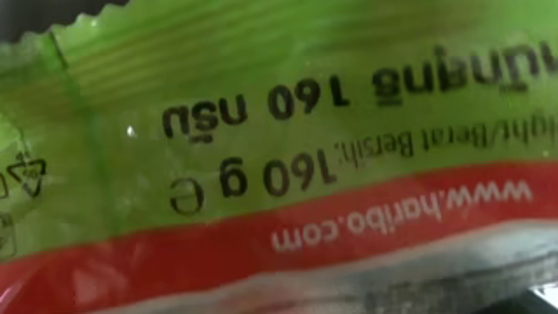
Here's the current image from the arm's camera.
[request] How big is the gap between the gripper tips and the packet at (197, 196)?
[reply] 4.0 cm.
